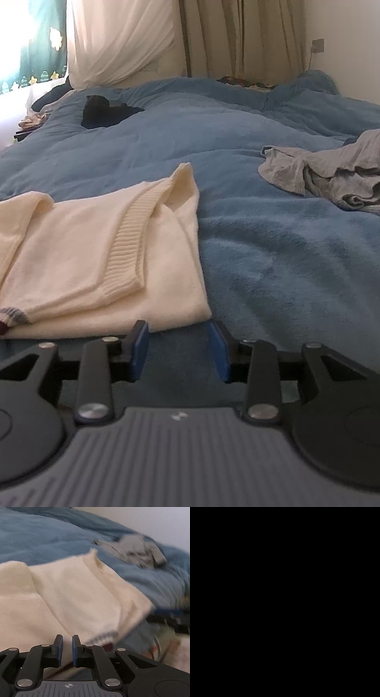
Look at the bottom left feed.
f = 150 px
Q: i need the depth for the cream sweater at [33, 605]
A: 6.9 inches.
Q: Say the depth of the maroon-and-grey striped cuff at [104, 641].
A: 6.7 inches.
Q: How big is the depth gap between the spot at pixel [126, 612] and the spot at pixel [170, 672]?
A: 6.6 inches.
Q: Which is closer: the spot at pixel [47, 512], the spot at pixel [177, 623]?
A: The spot at pixel [177, 623].
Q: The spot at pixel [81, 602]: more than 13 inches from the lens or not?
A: No.
